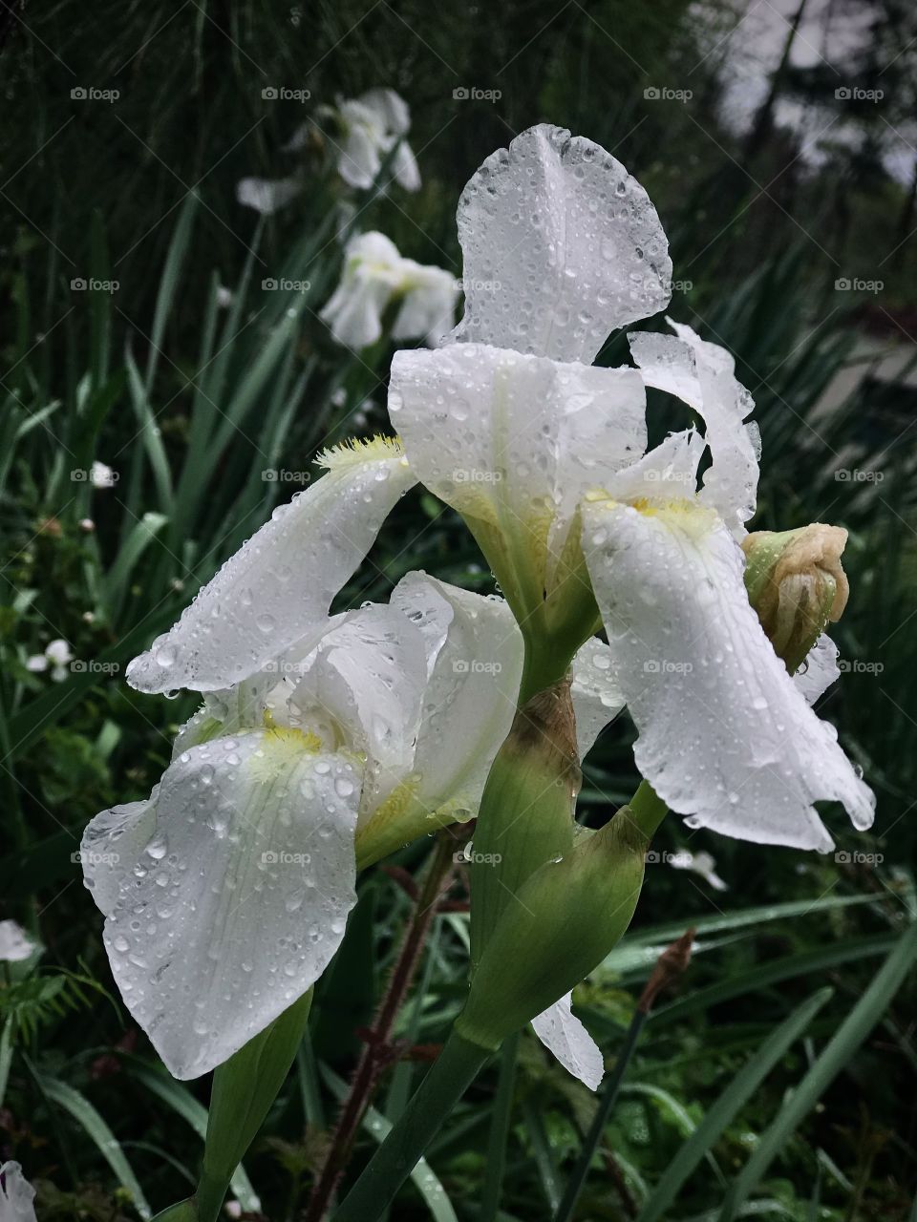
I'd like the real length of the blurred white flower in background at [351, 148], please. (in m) 0.108
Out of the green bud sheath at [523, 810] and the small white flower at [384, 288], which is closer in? green bud sheath
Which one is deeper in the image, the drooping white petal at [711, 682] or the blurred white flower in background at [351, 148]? blurred white flower in background
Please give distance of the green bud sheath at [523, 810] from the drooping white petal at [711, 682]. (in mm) 41
